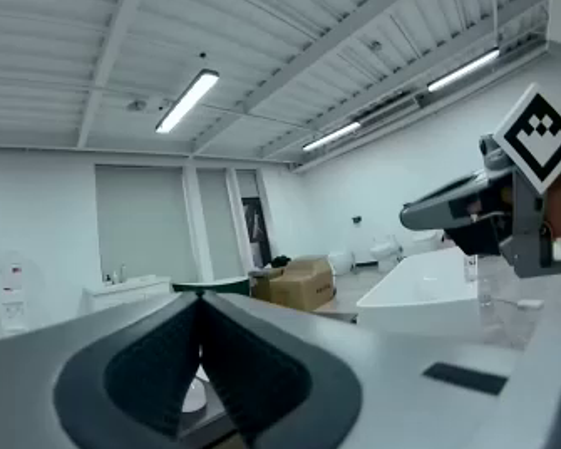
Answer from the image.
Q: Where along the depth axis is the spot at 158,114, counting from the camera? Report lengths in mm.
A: 2736 millimeters.
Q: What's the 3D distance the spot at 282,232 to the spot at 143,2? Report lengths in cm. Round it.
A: 472 centimeters.
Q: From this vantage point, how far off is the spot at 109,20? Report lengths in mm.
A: 1183 millimeters.
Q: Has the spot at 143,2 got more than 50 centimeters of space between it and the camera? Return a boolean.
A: True
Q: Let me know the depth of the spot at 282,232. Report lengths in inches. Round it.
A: 215 inches.
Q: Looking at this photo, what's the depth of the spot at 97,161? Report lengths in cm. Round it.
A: 287 centimeters.
